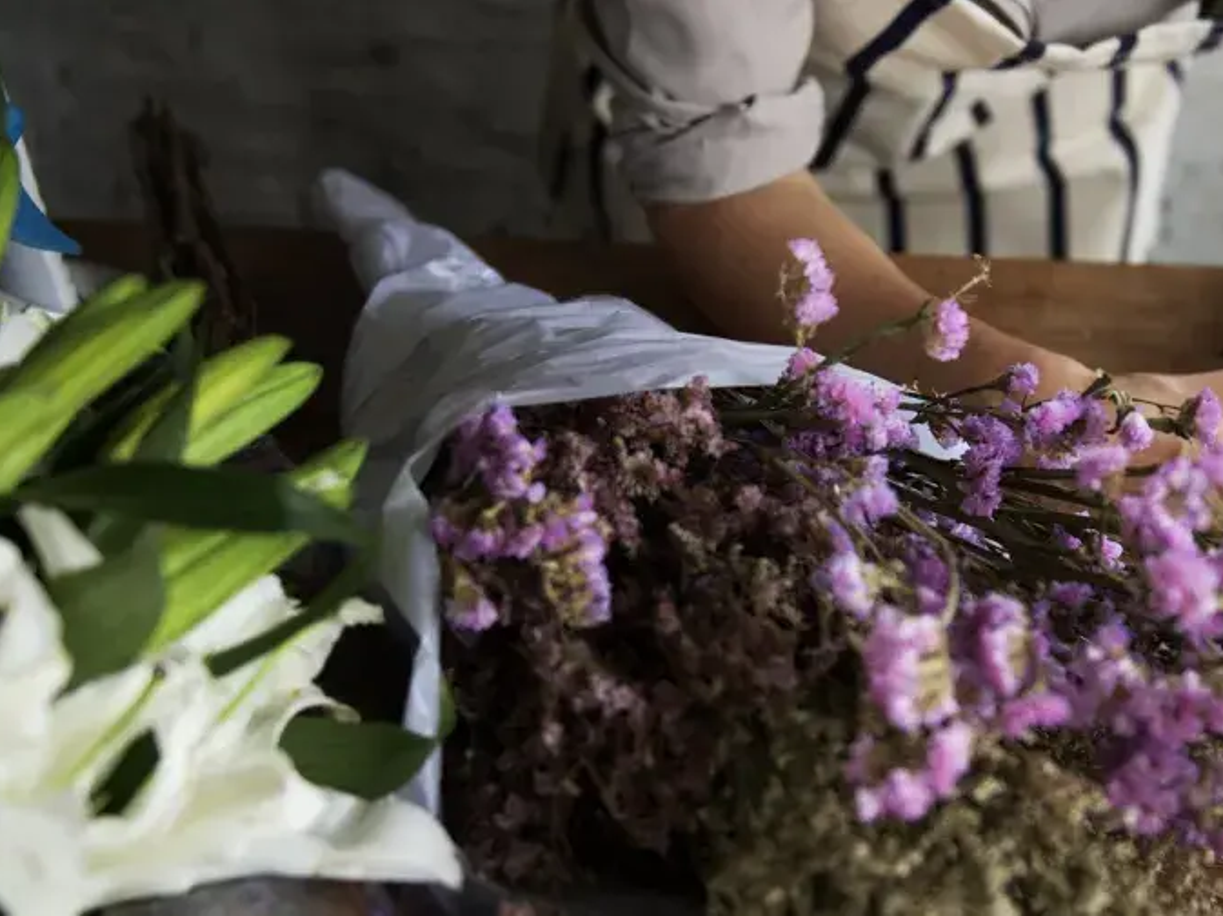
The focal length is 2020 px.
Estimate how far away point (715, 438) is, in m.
0.719
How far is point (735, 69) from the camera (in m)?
1.072
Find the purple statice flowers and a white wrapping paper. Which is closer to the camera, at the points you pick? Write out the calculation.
Purple statice flowers: at (994, 595), depth ≈ 63.8 cm
White wrapping paper: at (466, 371), depth ≈ 78.5 cm
Depths: 63.8 < 78.5
Answer: purple statice flowers
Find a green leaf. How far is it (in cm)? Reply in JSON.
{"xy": [193, 498], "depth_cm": 55.0}
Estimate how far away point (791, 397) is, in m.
0.739
